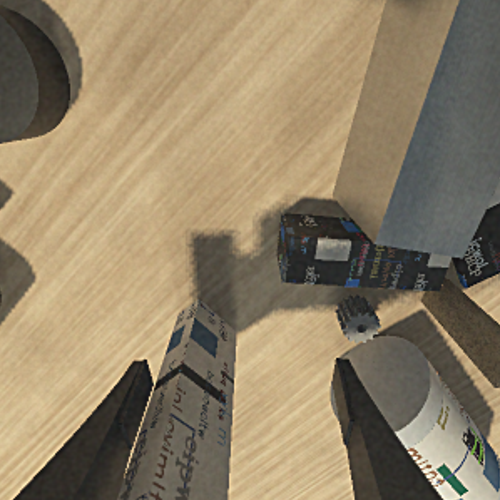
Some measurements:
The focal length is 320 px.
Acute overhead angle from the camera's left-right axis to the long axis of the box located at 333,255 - 4 deg
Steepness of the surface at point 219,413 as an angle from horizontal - 90 deg
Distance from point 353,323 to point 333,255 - 56 millimeters
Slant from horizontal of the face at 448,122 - 0 deg
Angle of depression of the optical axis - 65 deg
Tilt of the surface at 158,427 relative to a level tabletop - 89 deg
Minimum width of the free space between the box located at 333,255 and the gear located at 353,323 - 24 millimeters
